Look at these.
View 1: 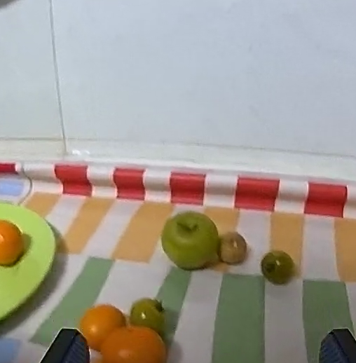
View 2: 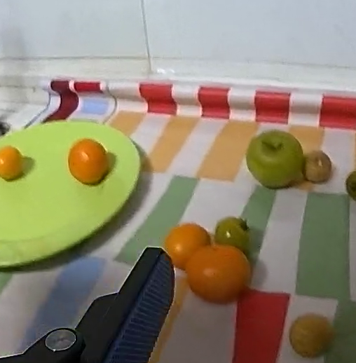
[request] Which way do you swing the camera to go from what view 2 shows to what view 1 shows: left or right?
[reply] Right.
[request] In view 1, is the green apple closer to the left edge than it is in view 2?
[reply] Yes.
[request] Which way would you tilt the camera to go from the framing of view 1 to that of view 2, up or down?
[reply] Down.
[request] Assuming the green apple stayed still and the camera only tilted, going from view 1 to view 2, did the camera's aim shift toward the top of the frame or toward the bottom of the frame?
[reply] Toward the bottom of the frame.
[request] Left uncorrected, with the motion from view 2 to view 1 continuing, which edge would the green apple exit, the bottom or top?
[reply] Bottom.
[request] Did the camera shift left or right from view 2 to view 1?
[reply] Right.
